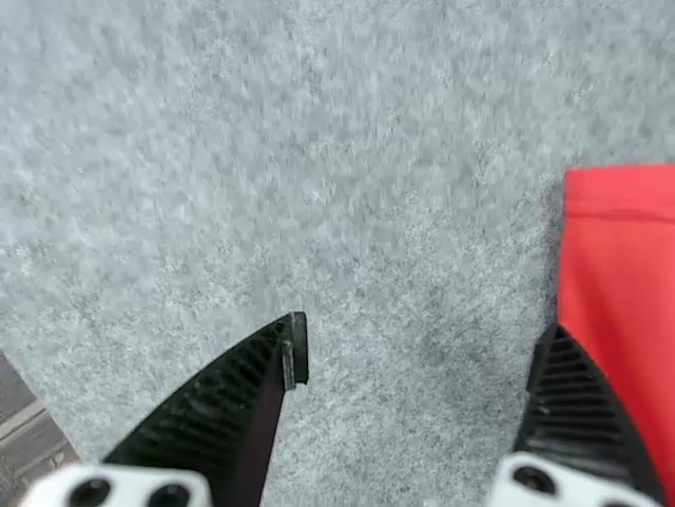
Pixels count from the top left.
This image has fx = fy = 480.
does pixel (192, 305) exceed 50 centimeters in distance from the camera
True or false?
false
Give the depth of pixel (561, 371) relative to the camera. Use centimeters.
around 10.2 centimeters
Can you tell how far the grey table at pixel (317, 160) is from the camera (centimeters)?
around 21.7 centimeters
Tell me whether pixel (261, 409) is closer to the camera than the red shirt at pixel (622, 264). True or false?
true
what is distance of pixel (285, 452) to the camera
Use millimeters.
around 227 millimeters
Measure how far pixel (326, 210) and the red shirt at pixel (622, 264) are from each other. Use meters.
around 0.126 meters
